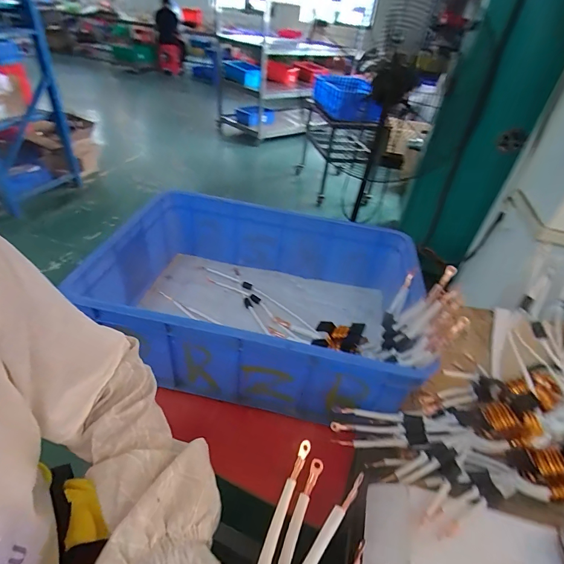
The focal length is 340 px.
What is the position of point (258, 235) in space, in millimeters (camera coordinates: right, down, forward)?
(-58, -116, 848)

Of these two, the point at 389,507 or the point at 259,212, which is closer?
the point at 389,507

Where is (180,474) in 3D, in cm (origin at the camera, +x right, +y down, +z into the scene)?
(-8.3, 15.7, 27.8)

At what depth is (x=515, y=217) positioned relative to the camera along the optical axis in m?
1.375

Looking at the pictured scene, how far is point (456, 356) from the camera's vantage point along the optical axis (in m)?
0.712

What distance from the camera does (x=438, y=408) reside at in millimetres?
558

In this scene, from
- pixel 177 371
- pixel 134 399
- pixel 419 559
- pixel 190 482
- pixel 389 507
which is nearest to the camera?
pixel 190 482

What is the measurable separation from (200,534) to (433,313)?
0.424 metres

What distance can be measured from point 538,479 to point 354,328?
34.2cm

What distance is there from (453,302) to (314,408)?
0.952 ft

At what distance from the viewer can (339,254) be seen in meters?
0.850

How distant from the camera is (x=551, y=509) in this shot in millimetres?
492

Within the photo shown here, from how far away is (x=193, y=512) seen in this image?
0.259 m

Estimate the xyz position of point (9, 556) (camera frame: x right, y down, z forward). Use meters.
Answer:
(-0.159, 0.161, 0.200)

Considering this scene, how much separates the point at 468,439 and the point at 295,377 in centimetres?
27.7

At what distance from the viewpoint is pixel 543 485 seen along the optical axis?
476 millimetres

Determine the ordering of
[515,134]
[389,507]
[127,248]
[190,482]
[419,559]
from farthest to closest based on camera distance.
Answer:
1. [515,134]
2. [127,248]
3. [389,507]
4. [419,559]
5. [190,482]

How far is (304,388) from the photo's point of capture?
1.891 feet

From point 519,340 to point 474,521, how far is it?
0.307 meters

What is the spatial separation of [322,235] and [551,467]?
58.2 centimetres

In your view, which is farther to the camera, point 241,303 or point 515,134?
point 515,134

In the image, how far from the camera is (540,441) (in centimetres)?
49.6

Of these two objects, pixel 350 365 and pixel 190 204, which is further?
pixel 190 204
